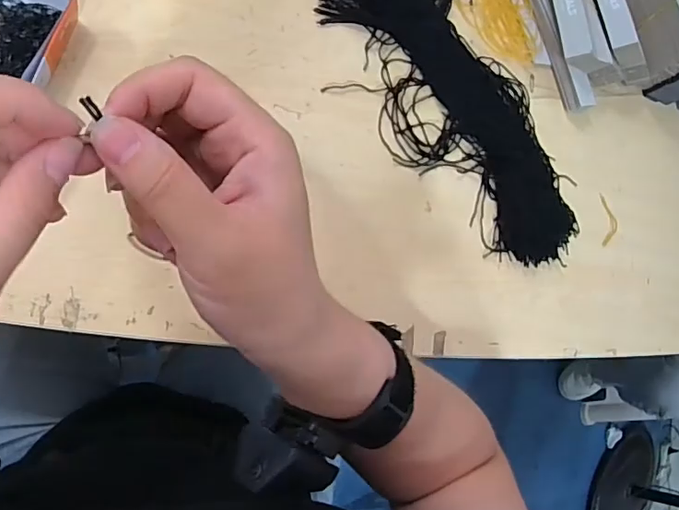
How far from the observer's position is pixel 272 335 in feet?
0.67

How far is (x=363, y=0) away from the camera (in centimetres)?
42.7

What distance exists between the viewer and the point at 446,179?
44.4 centimetres

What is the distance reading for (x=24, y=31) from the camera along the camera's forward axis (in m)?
0.30

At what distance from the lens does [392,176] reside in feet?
1.38

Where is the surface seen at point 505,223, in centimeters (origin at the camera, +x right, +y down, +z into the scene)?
(14.4, -2.4, 46.7)

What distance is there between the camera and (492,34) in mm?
498

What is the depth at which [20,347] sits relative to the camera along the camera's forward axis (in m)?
0.43

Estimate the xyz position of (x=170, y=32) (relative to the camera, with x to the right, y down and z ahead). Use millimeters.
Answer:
(-108, -155, 358)

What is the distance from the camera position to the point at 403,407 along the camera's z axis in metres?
0.27

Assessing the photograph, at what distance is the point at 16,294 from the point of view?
0.29 meters
